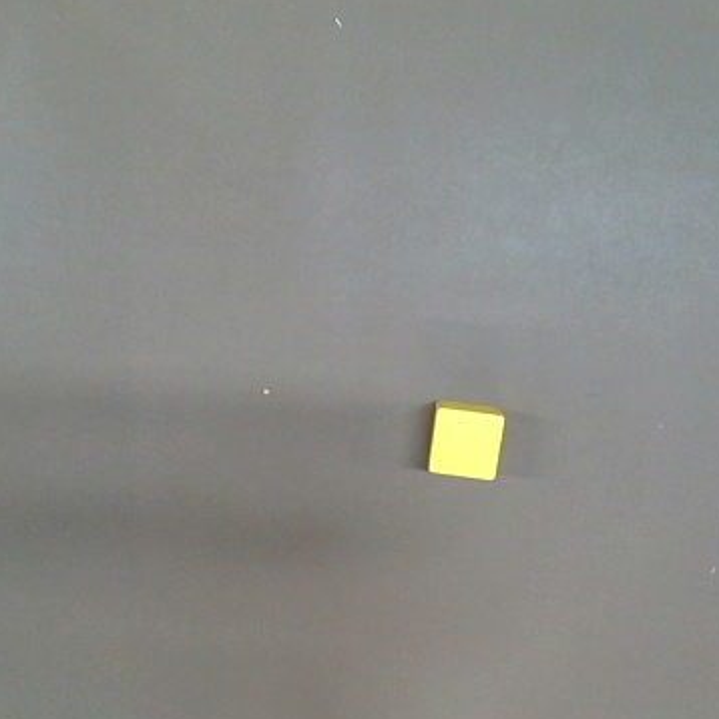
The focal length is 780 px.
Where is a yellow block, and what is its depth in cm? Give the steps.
Pixel: (468, 440)
Edges: (428, 436), (502, 445)
Size in the image = √((502 − 428)² + (445 − 436)²) = 75 px
True size ≈ 5.4 cm
Depth = focal length × true size / size in the image = 780 × 5.4 / 75 = 56.2 cm
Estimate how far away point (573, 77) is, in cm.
54.9
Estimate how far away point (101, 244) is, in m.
0.60
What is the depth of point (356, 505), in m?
0.64
